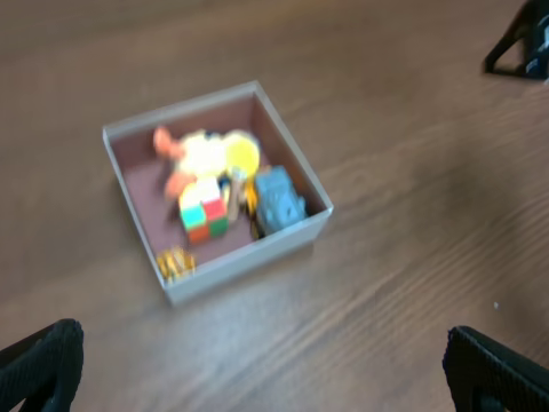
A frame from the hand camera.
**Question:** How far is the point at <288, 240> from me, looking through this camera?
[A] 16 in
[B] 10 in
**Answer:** [A] 16 in

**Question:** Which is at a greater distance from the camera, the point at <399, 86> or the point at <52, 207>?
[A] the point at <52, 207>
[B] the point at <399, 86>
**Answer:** [B] the point at <399, 86>

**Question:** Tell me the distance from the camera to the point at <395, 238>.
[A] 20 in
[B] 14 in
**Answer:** [A] 20 in

